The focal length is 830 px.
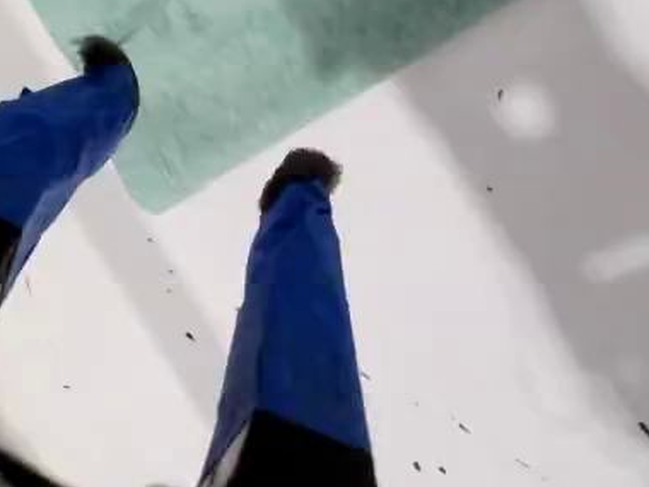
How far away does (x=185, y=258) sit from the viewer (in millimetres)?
299

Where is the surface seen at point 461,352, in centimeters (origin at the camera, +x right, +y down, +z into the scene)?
(4.1, 3.3, 25.4)

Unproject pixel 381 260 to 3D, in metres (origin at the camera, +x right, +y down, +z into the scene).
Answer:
(0.017, 0.005, 0.252)

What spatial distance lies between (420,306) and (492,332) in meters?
0.022

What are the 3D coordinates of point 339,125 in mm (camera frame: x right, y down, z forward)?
(4, -34, 238)

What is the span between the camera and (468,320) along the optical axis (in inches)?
9.77

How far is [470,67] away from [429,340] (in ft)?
0.283

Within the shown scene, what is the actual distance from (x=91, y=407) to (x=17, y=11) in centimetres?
17.4

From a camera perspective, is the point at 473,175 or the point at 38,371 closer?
the point at 473,175

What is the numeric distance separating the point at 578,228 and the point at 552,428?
67 millimetres

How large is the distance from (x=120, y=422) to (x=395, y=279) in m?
0.168

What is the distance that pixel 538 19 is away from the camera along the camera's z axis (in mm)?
201

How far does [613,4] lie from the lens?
19.1 cm

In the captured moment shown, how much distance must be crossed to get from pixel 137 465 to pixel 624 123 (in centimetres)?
26.0

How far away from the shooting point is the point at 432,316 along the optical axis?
0.253m

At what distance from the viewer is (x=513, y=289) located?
237mm

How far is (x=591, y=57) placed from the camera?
7.80 inches

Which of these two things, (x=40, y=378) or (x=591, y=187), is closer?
(x=591, y=187)

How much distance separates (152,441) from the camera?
1.167 feet

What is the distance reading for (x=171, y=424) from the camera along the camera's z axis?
345mm
